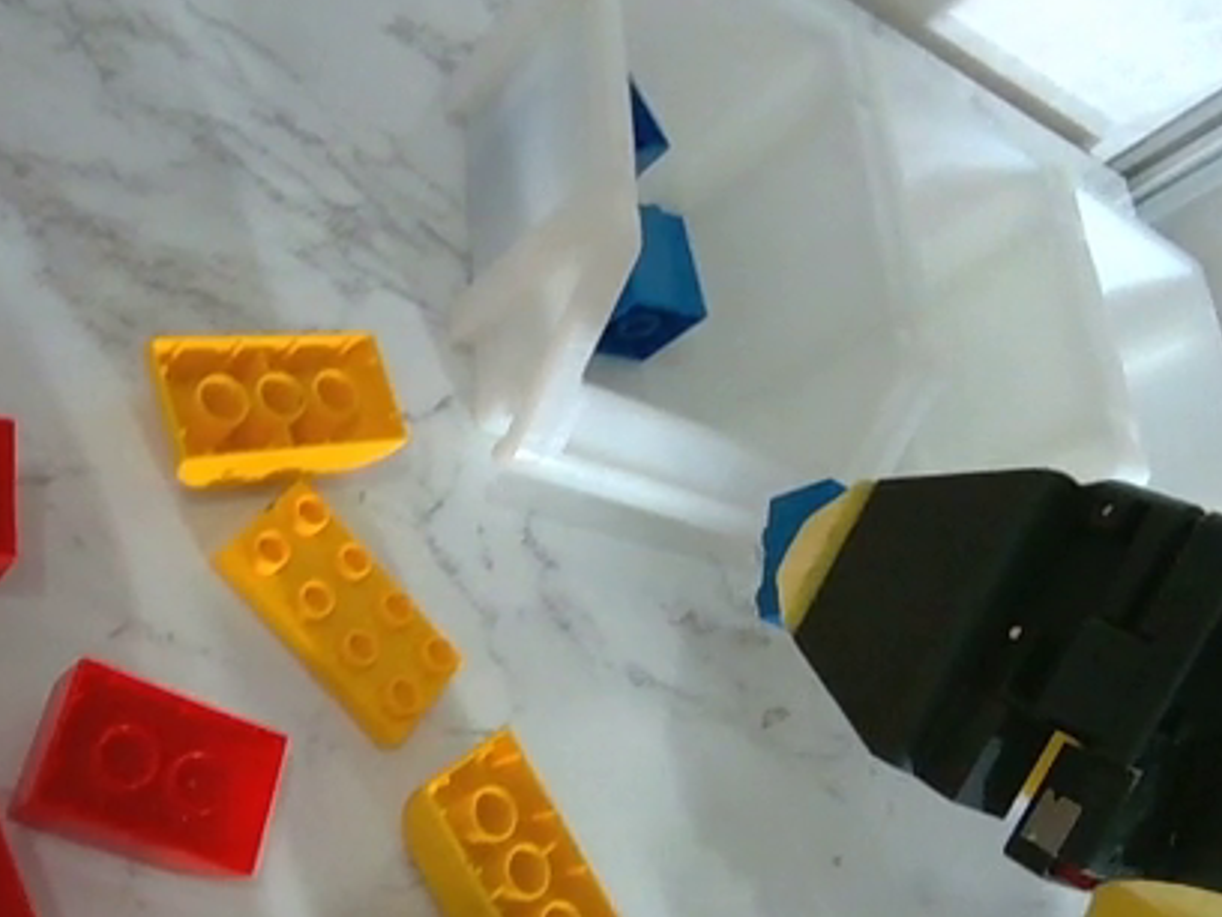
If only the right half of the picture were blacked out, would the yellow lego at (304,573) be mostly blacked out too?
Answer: no
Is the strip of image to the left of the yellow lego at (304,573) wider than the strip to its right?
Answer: no
